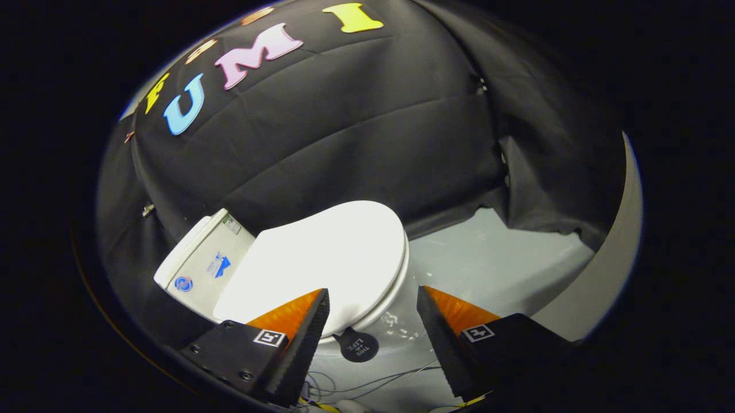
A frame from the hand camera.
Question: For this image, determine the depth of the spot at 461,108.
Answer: 57.1 cm

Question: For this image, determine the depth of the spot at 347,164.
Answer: 68.2 cm

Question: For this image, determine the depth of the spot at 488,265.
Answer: 60.9 cm

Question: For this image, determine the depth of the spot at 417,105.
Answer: 56.7 cm

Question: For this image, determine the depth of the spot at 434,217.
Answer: 86.5 cm

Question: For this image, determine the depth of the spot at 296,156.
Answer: 63.7 cm

